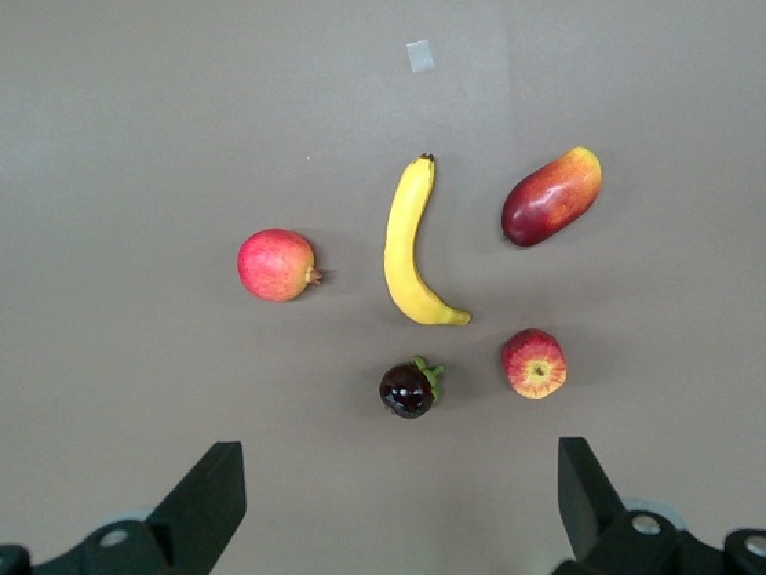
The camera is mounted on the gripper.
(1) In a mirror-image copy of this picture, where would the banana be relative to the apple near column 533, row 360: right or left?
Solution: right
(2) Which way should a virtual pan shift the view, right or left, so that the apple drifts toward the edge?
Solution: left
